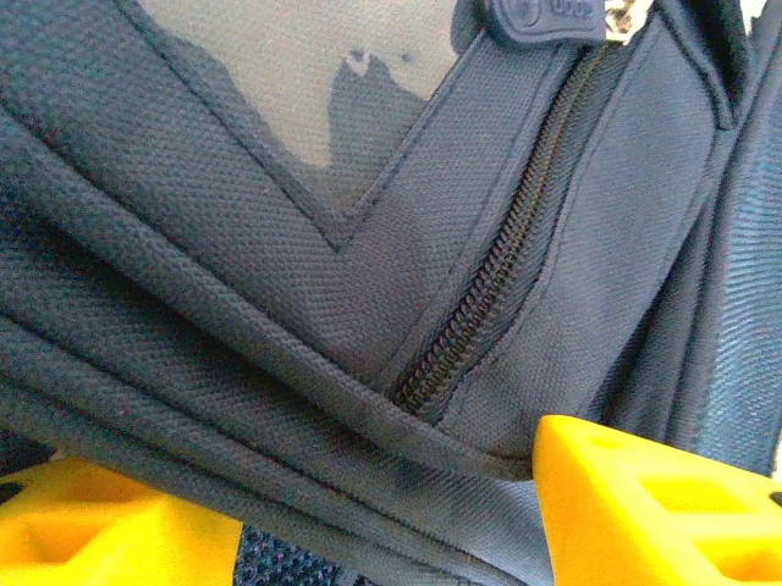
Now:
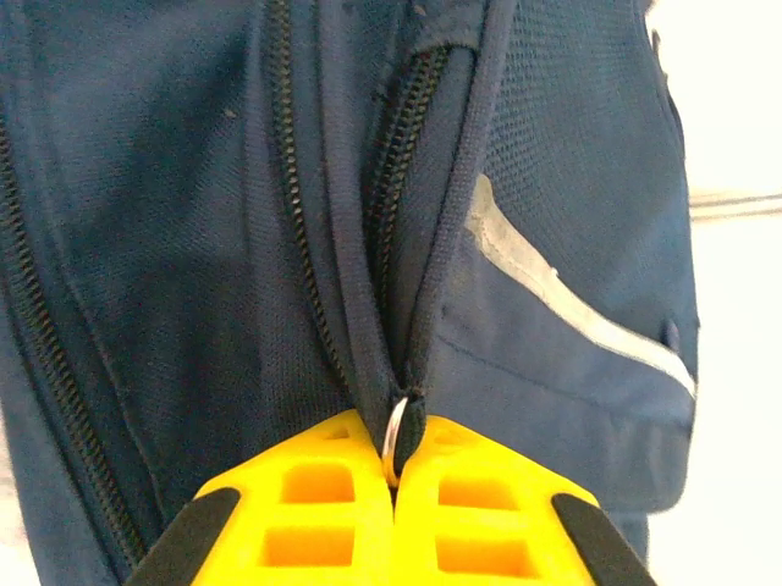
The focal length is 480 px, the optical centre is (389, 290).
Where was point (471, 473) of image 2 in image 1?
moved
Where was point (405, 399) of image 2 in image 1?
moved
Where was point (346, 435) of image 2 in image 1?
moved
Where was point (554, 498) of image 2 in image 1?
on the gripper
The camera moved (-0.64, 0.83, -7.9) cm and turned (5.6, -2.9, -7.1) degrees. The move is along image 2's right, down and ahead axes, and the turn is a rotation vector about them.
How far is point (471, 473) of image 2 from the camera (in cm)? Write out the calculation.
In image 1: it moved, so can't triangulate
Depth by eye ≈ 7.0 cm
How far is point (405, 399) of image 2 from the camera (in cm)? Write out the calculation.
In image 1: it moved, so can't triangulate
Depth by eye ≈ 7.3 cm
